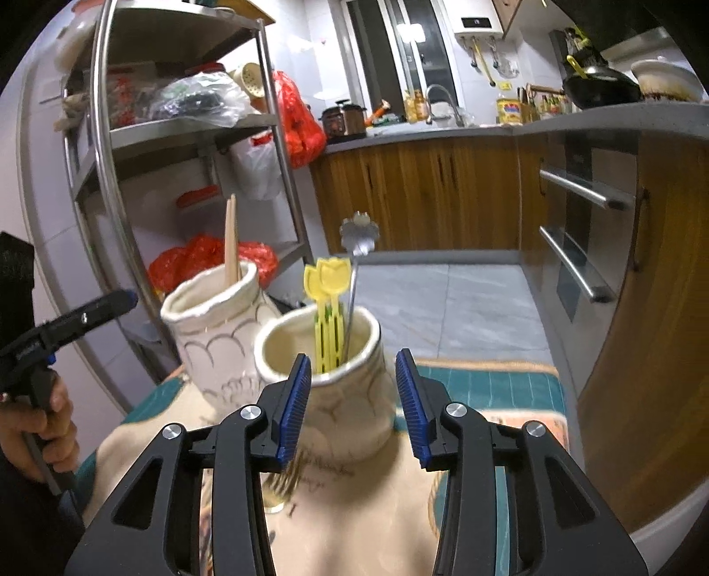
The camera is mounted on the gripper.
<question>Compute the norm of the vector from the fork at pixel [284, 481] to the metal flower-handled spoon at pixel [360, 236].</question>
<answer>193 millimetres</answer>
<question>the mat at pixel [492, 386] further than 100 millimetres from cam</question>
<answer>Yes</answer>
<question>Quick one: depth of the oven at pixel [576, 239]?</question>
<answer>572 millimetres</answer>
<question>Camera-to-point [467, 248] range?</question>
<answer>1490 millimetres</answer>
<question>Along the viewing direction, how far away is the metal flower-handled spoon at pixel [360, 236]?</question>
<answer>182 millimetres</answer>
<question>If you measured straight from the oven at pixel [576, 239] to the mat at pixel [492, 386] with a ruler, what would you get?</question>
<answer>662 millimetres</answer>
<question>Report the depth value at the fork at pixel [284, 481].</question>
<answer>169 millimetres</answer>
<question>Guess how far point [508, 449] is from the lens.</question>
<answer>64 millimetres</answer>
